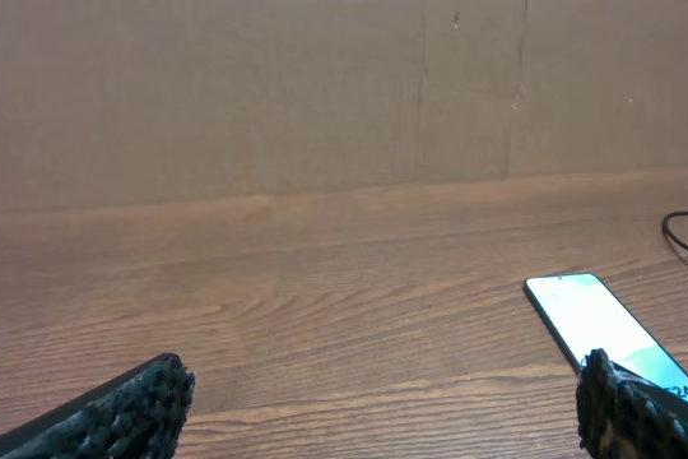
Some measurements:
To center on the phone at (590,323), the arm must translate right.
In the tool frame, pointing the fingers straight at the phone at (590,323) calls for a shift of 17 cm right and 15 cm down.
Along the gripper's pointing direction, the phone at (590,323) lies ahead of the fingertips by 21 cm.
